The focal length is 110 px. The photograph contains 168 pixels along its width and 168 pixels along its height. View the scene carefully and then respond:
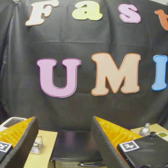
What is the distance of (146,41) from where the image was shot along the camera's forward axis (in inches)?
29.25

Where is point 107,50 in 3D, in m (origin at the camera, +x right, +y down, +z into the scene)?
(0.171, -0.268, 0.758)

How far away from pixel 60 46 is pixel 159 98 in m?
0.915

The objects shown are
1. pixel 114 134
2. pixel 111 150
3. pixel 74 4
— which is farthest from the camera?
pixel 74 4

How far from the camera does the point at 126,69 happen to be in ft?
2.495

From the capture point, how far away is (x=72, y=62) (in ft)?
2.509

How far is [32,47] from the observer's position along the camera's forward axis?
30.39 inches

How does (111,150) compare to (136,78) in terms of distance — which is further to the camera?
(136,78)

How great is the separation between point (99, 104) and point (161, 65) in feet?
2.018

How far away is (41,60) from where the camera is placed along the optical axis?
773 millimetres

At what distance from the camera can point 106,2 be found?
0.726m

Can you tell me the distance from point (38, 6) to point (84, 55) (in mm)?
717

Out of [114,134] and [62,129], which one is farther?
[62,129]

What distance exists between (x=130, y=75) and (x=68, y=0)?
90.6cm

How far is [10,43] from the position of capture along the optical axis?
0.740 meters

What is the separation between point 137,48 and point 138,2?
577 millimetres

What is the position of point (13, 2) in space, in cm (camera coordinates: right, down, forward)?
(-68.8, -94.3, 69.3)

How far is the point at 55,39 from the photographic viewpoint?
766mm

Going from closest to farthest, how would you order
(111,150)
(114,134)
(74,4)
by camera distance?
(111,150) → (114,134) → (74,4)

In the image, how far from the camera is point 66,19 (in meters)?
0.753

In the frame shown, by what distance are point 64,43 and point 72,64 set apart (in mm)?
189

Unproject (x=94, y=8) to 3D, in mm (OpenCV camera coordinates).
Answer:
(117, -716, 747)
